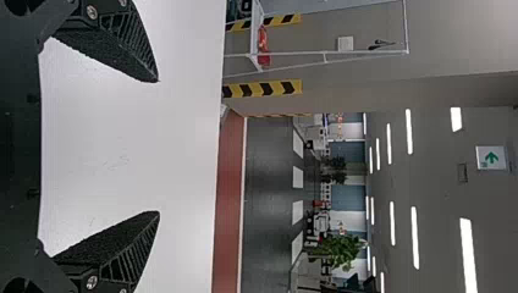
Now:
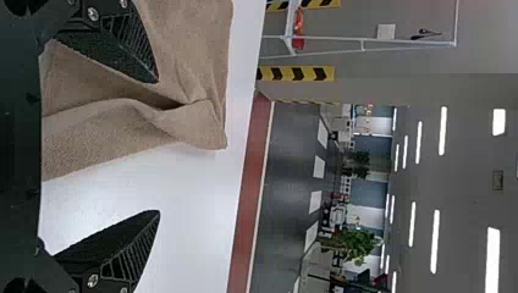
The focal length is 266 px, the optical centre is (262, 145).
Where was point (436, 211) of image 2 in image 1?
[413, 208]
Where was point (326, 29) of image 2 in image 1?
[290, 45]
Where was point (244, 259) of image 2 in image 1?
[231, 280]
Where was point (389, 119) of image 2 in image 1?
[360, 123]
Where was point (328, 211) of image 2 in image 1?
[311, 220]
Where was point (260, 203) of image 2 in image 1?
[242, 220]
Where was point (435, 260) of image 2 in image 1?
[417, 256]
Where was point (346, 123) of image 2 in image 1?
[319, 132]
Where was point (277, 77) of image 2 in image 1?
[247, 94]
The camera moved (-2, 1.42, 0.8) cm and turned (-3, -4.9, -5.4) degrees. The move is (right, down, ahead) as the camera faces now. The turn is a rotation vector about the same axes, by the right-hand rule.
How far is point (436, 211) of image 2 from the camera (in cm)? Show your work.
Match in image 1: (413, 208)
Lens distortion: small
With the camera's turn undone = (413, 208) rotated by (3, 4.9, 5.4) degrees = (436, 212)
Shift in y = 212 − 211 = 1 px, too small to triangulate
Depth ≈ 557.6 cm
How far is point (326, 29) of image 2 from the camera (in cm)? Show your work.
Match in image 1: (290, 45)
Lens distortion: small
With the camera's turn undone = (290, 45) rotated by (3, 4.9, 5.4) degrees = (324, 32)
Shift in y = 32 − 29 = 3 px, too small to triangulate
Depth ≈ 225.9 cm
